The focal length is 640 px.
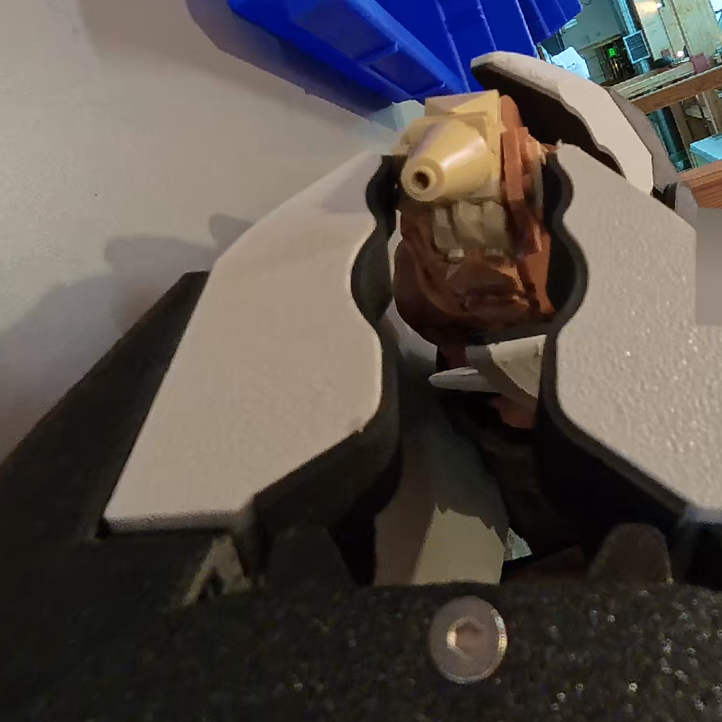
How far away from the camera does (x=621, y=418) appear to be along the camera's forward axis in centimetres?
7.1

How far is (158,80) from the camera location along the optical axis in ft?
0.658

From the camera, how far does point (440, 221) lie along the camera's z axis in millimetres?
128

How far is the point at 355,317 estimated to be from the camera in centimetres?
8.7

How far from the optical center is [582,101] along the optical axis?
0.158 m

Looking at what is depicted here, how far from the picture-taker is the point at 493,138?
0.119 m

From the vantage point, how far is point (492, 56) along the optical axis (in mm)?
140

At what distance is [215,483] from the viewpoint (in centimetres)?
7.4

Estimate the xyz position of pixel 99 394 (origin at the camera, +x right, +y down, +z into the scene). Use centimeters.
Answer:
(-2.9, 0.2, 8.4)

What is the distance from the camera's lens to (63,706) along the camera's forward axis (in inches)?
2.30
